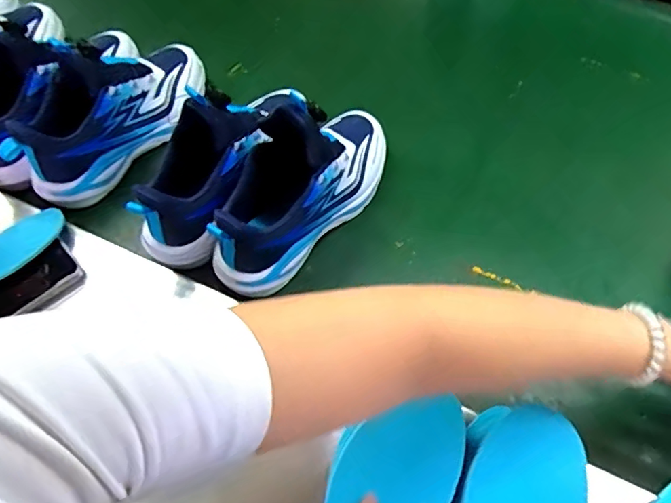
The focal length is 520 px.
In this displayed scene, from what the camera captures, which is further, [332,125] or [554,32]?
[554,32]

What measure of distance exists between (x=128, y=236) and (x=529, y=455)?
1.536 ft

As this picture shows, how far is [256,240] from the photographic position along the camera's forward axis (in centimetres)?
51.9

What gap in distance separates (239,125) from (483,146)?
1.155 ft

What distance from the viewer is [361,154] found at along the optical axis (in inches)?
24.62

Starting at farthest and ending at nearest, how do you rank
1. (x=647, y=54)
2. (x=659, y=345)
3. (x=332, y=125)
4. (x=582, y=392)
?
(x=647, y=54) → (x=332, y=125) → (x=582, y=392) → (x=659, y=345)

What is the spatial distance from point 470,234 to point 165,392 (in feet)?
1.59

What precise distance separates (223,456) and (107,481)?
0.06 metres

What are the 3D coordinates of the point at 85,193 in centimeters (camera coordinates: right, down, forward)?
(-29.3, -6.8, 61.3)

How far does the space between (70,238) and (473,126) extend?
53.6 centimetres

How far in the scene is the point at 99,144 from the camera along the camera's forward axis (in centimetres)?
60.4

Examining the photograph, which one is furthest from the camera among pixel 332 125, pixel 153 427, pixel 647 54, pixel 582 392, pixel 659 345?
pixel 647 54

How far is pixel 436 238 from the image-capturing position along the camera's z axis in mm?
629

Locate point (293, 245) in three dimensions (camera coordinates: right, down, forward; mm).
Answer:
(-45, -7, 557)

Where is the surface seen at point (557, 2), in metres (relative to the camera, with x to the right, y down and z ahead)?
(0.354, -0.398, 0.841)

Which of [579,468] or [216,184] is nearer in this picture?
[579,468]

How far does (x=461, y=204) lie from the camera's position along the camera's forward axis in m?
0.66

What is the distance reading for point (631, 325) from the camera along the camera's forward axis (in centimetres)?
37.8

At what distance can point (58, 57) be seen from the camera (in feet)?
1.95

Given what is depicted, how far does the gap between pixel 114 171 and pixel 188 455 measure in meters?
0.48

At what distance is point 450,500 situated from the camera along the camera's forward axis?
0.40 m

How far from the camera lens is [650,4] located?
82.5cm

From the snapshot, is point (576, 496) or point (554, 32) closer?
point (576, 496)
